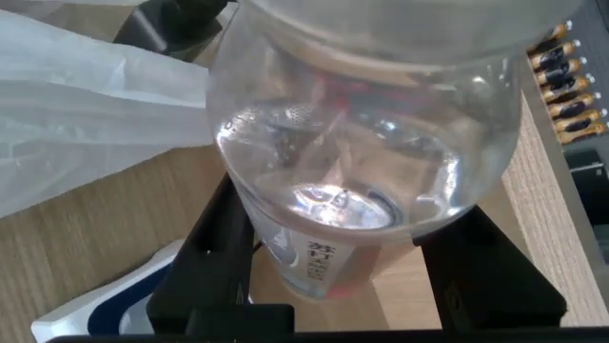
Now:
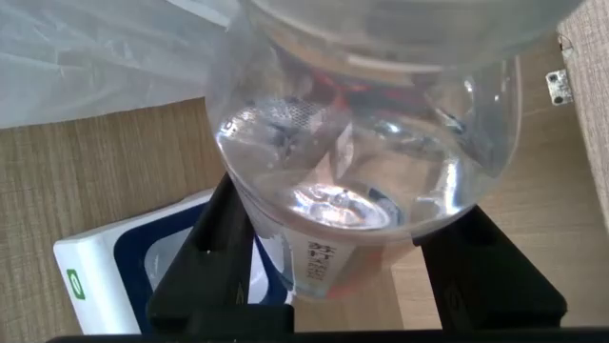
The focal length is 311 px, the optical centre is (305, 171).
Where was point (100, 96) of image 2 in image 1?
[60, 176]
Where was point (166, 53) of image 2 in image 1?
[117, 124]
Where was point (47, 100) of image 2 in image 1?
[8, 191]
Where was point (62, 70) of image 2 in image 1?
[19, 160]
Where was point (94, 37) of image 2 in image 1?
[46, 125]
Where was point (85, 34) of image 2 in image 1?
[36, 124]
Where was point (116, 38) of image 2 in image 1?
[67, 121]
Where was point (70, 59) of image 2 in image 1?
[26, 148]
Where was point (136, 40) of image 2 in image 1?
[87, 118]
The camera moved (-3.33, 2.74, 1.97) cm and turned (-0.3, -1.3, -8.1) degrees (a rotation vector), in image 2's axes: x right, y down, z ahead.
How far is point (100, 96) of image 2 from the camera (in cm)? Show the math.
Same point in image 1: (60, 176)
Lens distortion: small
Without the rotation = (60, 176) rotated by (0.3, 1.3, 8.1) degrees = (73, 141)
Parallax in y = 141 - 96 = 45 px
Pixels from centre = 141 - 171 = -30 px
Depth = (focal length * move down - pixels from centre * move ahead) / parallax = (311 * 2.74 - (-30) * 1.97) / 45 = (852.14 - (-59.1)) / 45 = 911.24 / 45 = 20.2 cm
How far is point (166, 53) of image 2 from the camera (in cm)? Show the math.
Same point in image 1: (117, 124)
Lens distortion: small
Without the rotation = (117, 124) rotated by (0.3, 1.3, 8.1) degrees = (135, 98)
Parallax in y = 98 - 53 = 45 px
Pixels from centre = 98 - 171 = -73 px
Depth = (focal length * move down - pixels from centre * move ahead) / parallax = (311 * 2.74 - (-73) * 1.97) / 45 = (852.14 - (-143.81)) / 45 = 995.95 / 45 = 22.1 cm
